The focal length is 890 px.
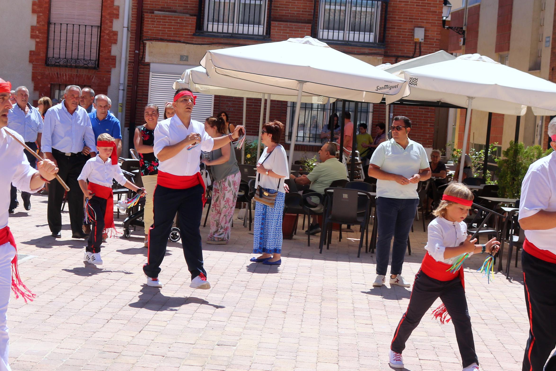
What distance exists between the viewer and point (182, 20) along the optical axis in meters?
22.4

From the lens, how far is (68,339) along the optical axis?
20.5ft

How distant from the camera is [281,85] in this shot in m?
13.7

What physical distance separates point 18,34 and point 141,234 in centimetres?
1270

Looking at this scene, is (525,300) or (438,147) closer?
(525,300)

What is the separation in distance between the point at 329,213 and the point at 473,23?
23.8 meters

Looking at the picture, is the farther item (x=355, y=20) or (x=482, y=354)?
(x=355, y=20)

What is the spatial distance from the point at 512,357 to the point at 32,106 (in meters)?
11.5

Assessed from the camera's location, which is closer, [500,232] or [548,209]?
[548,209]

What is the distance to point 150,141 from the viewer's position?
10043mm

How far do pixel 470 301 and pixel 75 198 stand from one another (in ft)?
16.0

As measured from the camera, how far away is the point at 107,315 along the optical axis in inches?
279

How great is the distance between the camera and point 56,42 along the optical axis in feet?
75.5

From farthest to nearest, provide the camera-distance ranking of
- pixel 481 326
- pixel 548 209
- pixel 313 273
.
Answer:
pixel 313 273
pixel 481 326
pixel 548 209

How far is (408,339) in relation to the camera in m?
6.97

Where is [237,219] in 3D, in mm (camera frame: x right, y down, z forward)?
(-669, 557, 14680)

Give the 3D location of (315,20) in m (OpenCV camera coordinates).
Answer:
(0.94, -4.15, 22.47)

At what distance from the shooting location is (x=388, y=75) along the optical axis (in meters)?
10.9

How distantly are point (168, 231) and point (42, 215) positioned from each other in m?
5.90

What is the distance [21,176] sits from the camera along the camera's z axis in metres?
4.64

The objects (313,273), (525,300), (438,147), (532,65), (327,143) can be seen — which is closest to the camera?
(525,300)

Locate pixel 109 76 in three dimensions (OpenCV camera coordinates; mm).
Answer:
(-4306, -2776, 22793)

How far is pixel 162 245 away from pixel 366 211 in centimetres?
392
